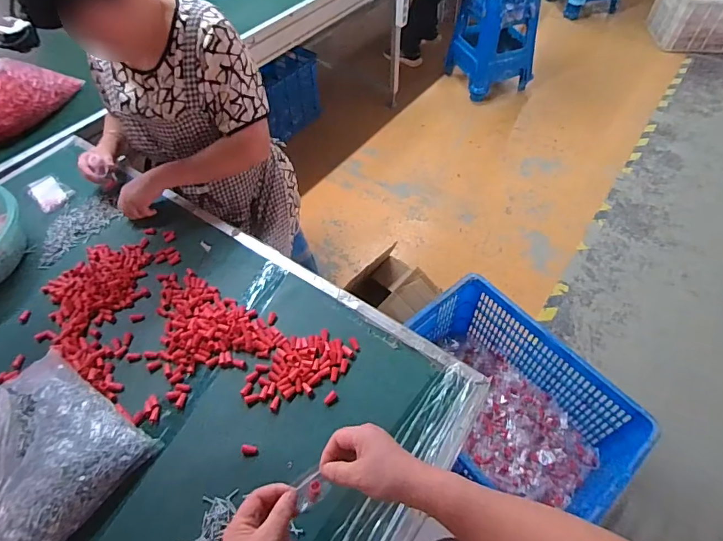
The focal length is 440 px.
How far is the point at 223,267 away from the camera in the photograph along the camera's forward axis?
0.887 meters

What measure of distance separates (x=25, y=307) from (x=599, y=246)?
194.5 centimetres

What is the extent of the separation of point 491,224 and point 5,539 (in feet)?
5.839

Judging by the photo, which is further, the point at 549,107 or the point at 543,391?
the point at 549,107

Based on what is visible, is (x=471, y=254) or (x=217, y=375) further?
(x=471, y=254)

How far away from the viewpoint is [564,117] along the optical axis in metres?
2.334

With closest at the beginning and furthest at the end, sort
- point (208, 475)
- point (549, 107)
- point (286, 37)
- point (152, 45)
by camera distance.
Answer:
1. point (208, 475)
2. point (152, 45)
3. point (286, 37)
4. point (549, 107)

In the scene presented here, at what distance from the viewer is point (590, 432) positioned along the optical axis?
131.6cm

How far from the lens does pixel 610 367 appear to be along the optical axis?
1612 mm

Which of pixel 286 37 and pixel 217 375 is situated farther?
pixel 286 37

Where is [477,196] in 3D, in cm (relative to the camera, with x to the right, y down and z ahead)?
(54.1, -34.9, 201.4)

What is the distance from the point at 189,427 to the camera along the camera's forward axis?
0.720 metres

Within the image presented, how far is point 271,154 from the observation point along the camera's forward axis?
1.153 m

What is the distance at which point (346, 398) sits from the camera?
73.9cm

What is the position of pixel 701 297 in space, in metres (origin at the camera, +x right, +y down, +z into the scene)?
(1.332, 0.101, 1.721)

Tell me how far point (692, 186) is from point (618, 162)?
32.4 centimetres

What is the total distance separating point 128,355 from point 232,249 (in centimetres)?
27.0

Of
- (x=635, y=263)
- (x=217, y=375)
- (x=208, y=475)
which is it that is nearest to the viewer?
(x=208, y=475)

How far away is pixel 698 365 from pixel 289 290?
5.145ft

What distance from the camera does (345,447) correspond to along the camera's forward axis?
52.2 cm

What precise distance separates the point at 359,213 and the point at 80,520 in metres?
1.493

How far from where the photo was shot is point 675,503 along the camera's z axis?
4.432 ft

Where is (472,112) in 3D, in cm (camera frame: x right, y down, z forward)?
(63.5, -91.0, 243.1)
